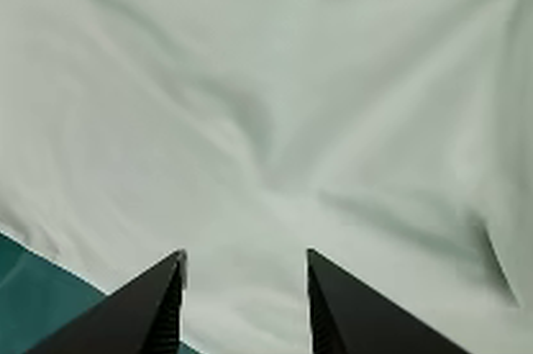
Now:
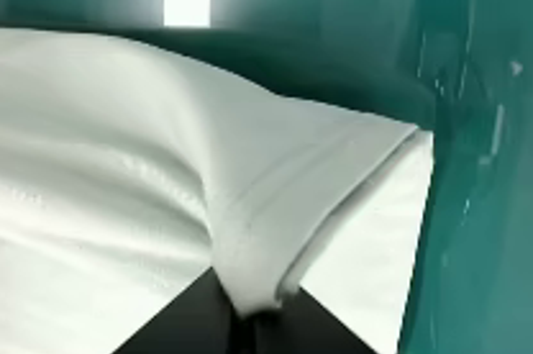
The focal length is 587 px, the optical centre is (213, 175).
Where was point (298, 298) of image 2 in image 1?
on the gripper
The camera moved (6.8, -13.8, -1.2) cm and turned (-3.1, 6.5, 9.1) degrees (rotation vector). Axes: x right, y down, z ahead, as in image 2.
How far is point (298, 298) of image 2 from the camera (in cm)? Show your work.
Match in image 1: it moves with the camera, so can't triangulate
Depth ≈ 12.9 cm
